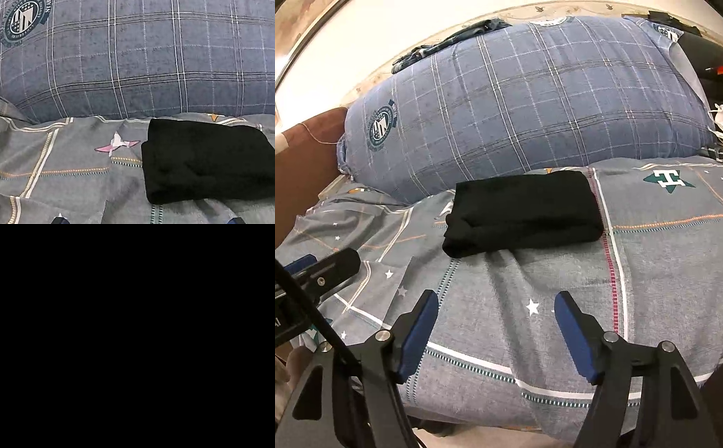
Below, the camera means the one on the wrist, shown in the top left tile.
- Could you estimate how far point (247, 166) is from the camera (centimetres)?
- 27.7 centimetres
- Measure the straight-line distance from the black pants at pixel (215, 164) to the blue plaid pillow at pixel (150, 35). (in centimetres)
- 36.7 centimetres
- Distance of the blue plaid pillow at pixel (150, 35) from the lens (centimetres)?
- 52.9 centimetres
